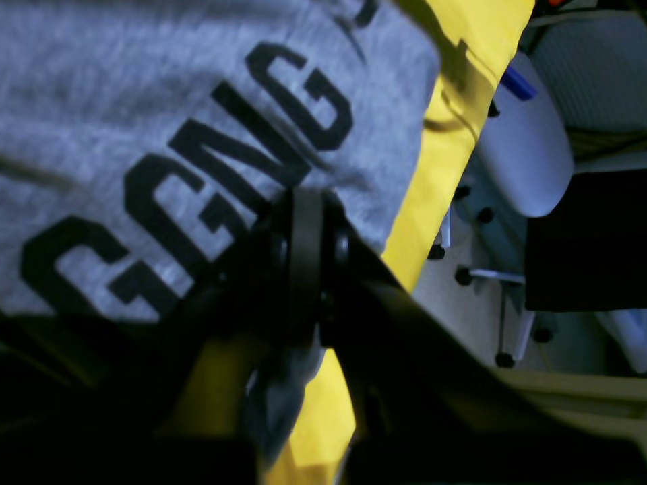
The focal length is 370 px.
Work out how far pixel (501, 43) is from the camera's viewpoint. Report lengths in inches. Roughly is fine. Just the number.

15

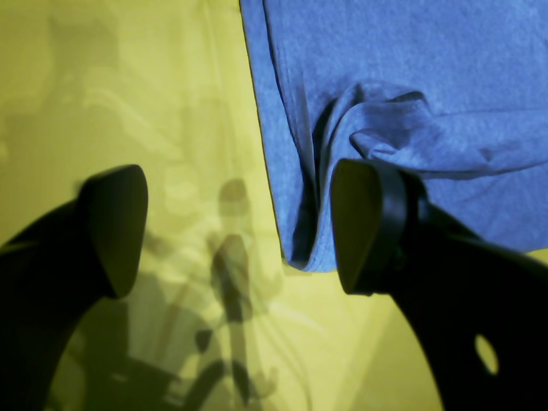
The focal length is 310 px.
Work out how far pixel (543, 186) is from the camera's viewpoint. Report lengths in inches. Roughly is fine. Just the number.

12

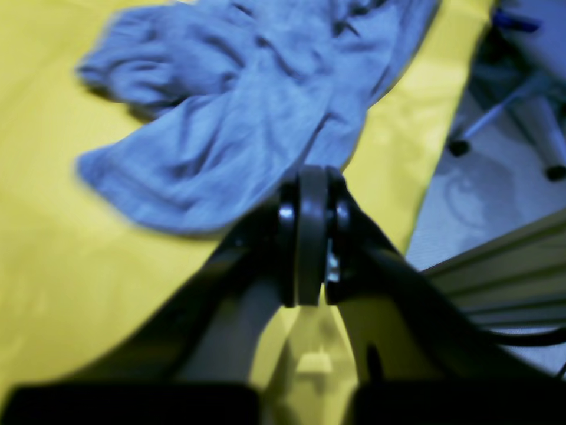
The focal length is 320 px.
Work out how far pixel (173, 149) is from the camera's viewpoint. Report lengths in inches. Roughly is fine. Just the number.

11

